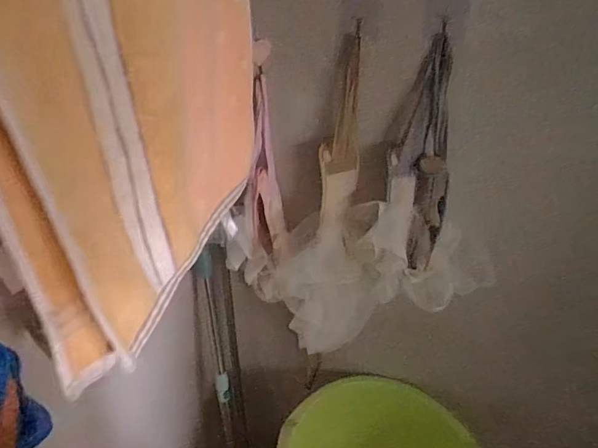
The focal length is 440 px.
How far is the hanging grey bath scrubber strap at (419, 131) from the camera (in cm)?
67.4
